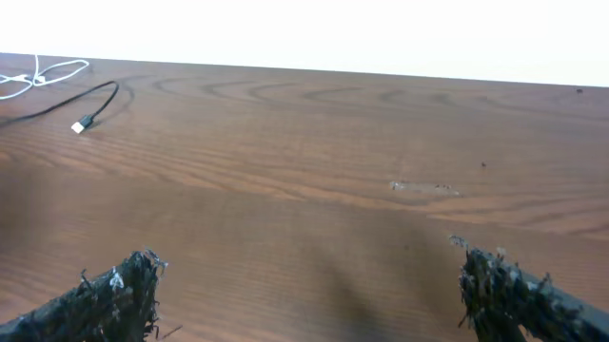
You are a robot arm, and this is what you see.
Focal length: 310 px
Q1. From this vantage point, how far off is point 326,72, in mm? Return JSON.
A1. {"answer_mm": 618}

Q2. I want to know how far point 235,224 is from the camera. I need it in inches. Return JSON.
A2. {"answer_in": 14}

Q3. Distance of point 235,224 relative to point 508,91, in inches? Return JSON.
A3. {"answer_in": 20}

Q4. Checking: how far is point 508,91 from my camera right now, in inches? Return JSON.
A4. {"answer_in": 21}

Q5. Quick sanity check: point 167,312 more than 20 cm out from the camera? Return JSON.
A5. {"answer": true}

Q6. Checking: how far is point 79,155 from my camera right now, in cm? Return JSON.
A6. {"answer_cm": 46}

